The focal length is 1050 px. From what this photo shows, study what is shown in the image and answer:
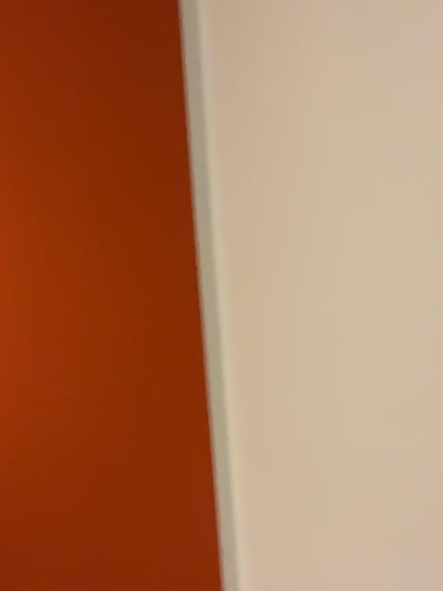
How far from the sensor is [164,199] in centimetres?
143

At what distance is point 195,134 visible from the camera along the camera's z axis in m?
1.44

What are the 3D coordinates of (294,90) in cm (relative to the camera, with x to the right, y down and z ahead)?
(9, -25, 130)

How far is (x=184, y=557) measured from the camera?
4.96 feet

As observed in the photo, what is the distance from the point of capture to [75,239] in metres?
1.34

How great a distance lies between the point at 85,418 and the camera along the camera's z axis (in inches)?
54.3

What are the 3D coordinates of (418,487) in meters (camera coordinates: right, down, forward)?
(0.23, 0.22, 1.26)

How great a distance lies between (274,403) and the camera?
1.43 metres

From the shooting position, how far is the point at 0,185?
1253 mm

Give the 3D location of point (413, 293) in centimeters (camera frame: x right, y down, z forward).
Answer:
(22, 0, 121)

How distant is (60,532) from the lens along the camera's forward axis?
137cm

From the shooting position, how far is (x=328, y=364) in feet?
4.38
